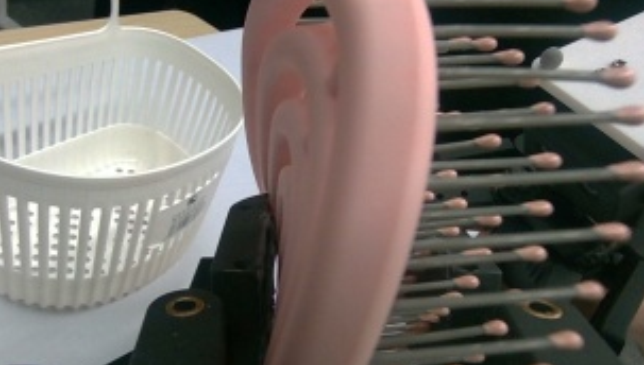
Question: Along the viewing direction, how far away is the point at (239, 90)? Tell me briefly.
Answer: It's roughly 10.8 inches from the lens.

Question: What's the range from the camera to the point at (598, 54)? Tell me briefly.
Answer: It's about 5.9 inches away.

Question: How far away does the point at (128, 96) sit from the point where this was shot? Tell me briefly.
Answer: I'd estimate 12.0 inches.

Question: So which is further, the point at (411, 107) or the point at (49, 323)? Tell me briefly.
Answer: The point at (49, 323) is further away.

